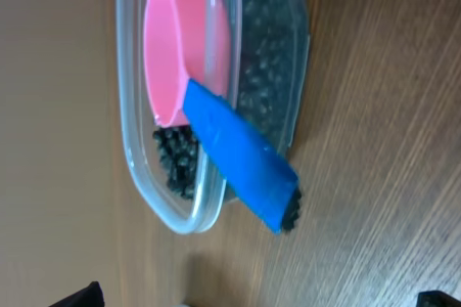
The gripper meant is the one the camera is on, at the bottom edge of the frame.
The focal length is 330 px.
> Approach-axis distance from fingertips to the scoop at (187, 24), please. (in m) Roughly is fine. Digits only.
0.09
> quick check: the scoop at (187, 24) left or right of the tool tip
left
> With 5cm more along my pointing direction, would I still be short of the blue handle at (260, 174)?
Nope.
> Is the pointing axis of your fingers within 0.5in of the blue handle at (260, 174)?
Nope.
